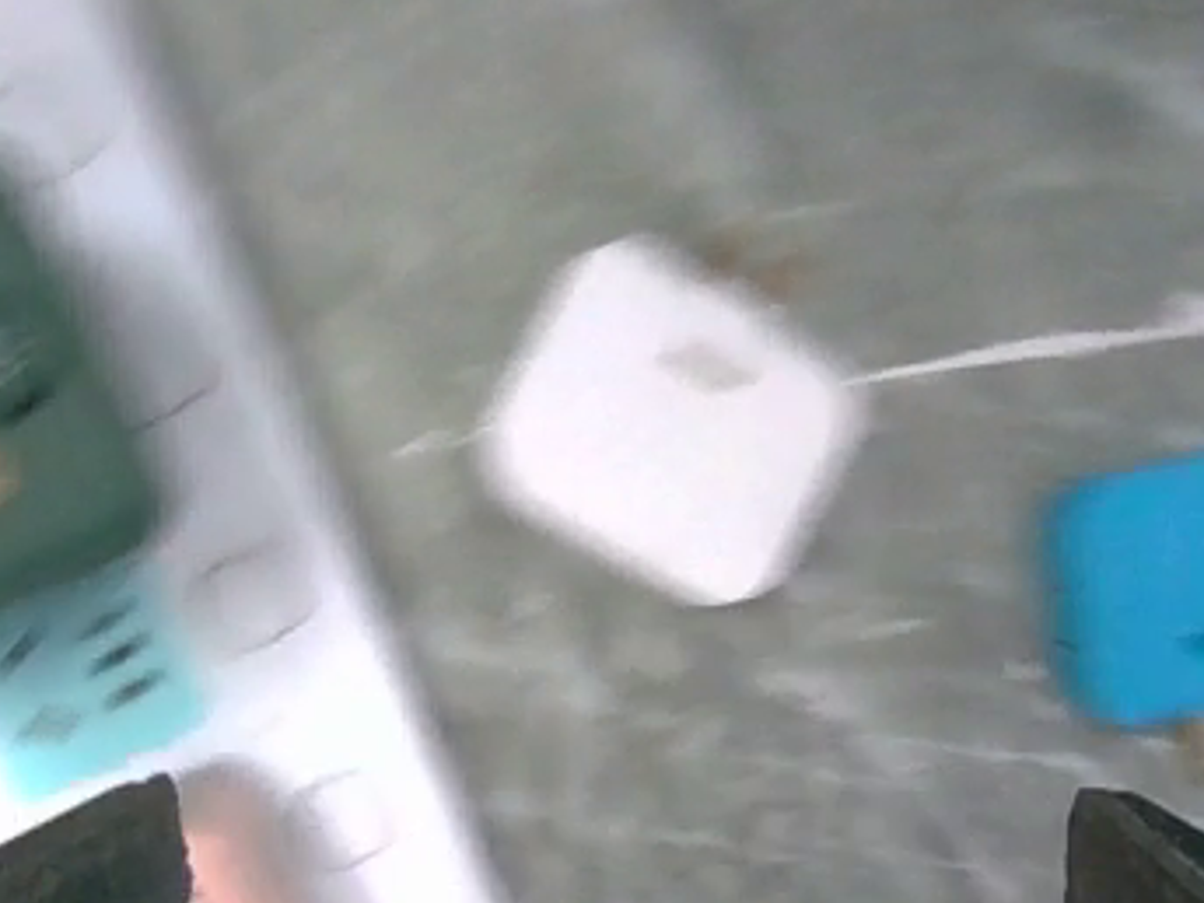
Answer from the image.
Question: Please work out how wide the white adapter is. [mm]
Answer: 66 mm

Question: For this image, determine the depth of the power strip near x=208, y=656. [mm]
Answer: 261 mm

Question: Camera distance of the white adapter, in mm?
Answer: 295 mm

